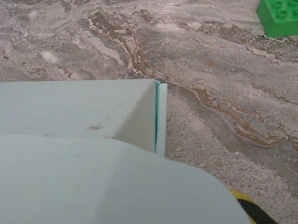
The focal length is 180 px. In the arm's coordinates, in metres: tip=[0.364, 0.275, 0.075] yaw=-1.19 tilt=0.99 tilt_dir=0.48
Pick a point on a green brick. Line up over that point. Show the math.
Green brick: at (279, 16)
Where the gripper would land: (162, 194)
Offset right in the picture ≈ 0.131 m
Offset up in the picture ≈ 0.158 m
Picture right, in the arm's axes = (cos(yaw), sin(yaw)) = (cos(-1.19), sin(-1.19)) = (0.372, -0.928)
Picture up, in the arm's axes = (-sin(yaw), cos(yaw)) = (0.928, 0.372)
Move = offset right × picture right + offset up × picture up = 0.131 × (0.372, -0.928) + 0.158 × (0.928, 0.372) = (0.195, -0.063) m
Target = tip + move = (0.364, 0.275) + (0.195, -0.063) = (0.559, 0.212) m
Length of the move = √(0.195² + (-0.063)²) = 0.205 m
Lined up already (within 0.02 m)? 0.205 ≥ 0.02, so no
